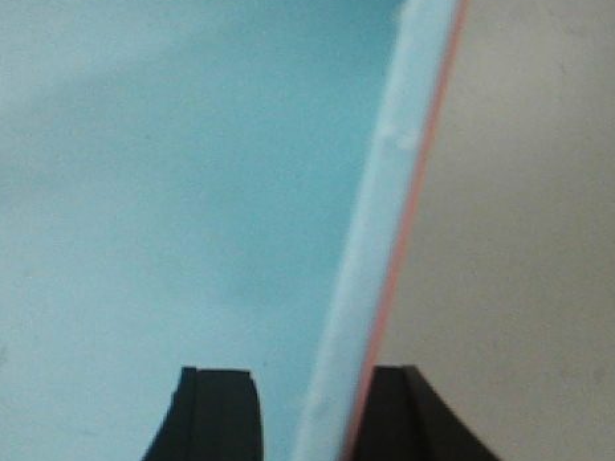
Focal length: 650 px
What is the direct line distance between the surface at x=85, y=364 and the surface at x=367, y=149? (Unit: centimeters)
11.3

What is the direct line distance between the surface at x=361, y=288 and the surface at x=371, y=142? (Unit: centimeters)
10.0

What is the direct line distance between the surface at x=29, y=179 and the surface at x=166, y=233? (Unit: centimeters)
4.4

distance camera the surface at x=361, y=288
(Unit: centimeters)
11.5

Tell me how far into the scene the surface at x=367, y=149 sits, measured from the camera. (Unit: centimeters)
20.9

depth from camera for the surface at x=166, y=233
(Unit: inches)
8.0

